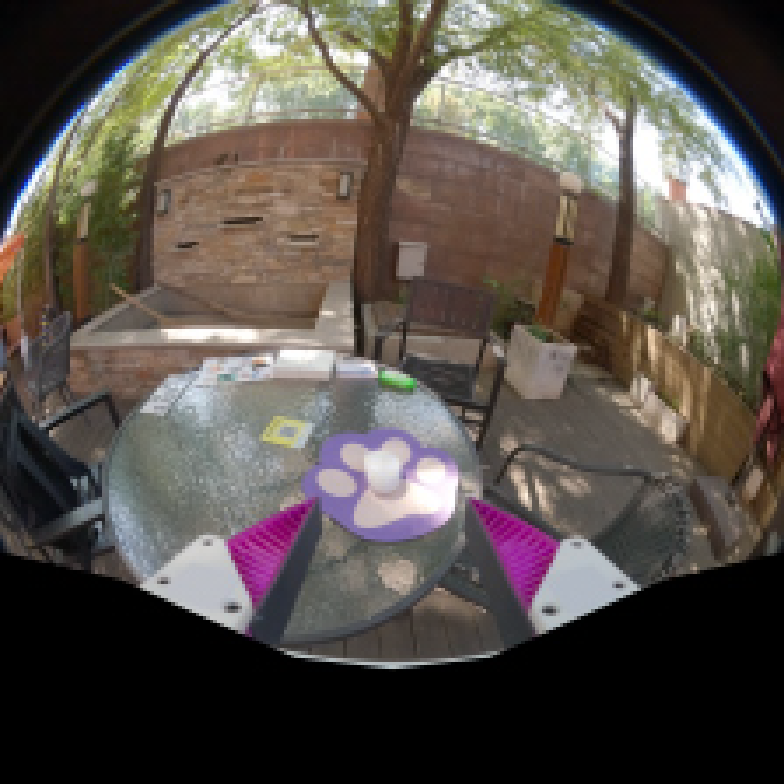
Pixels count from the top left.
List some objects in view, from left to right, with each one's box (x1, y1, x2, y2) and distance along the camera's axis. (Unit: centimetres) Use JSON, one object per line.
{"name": "yellow card", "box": [259, 416, 312, 448], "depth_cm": 57.4}
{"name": "white box", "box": [273, 350, 336, 382], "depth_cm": 76.9}
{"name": "purple paw-shaped mat", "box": [301, 430, 458, 542], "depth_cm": 47.6}
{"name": "white cup", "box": [364, 452, 402, 494], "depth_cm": 47.2}
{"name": "black metal chair", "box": [374, 280, 508, 452], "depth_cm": 164.0}
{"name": "green bottle", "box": [378, 371, 416, 392], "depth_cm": 78.3}
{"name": "white box", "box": [396, 242, 427, 280], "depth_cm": 325.3}
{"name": "white planter box", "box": [504, 326, 578, 399], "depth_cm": 224.1}
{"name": "wooden lamp post", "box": [536, 172, 584, 329], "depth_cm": 194.8}
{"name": "white planter box", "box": [630, 374, 654, 406], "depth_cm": 262.7}

